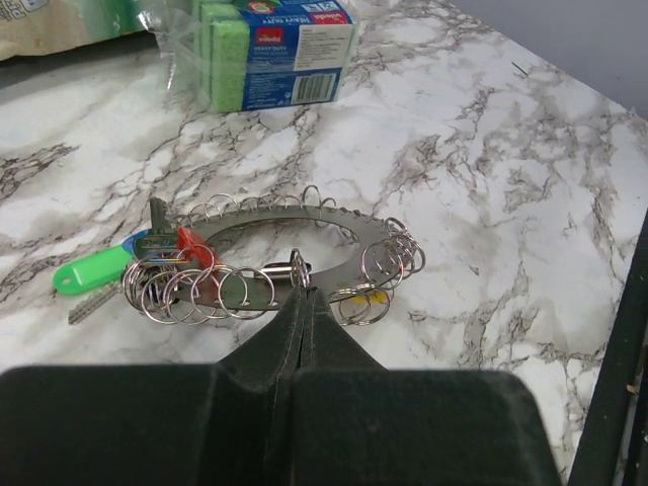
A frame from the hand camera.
From the viewpoint of this shot, is the spot at pixel (201, 354) under 5 inches away?

No

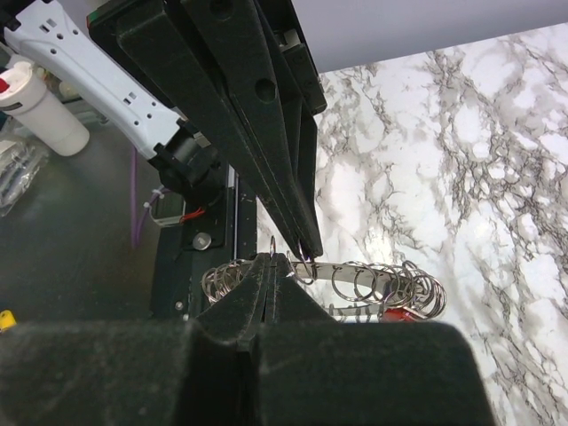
From the viewpoint of this shot, is the spot at pixel (41, 165) under 43 inches away?

Yes

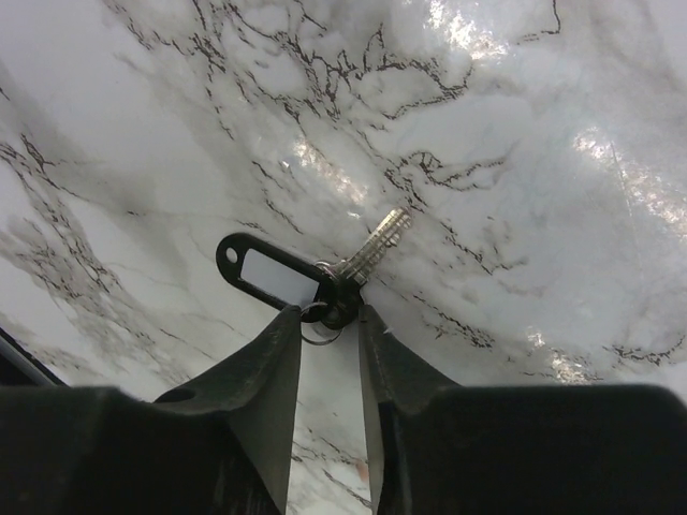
From the viewpoint of this shot, is the spot at pixel (520, 142) under 3 inches away?

No

